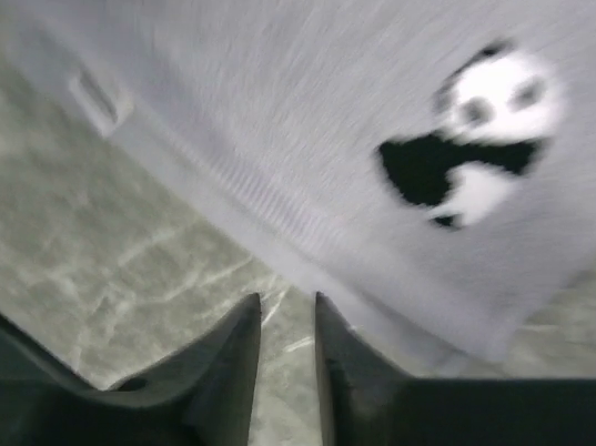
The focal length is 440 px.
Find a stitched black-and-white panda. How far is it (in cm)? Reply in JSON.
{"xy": [498, 109], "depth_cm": 16.3}
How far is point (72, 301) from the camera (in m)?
0.242
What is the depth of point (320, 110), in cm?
17.9
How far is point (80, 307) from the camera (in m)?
0.242
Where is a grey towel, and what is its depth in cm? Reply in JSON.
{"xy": [437, 143], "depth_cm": 17.2}
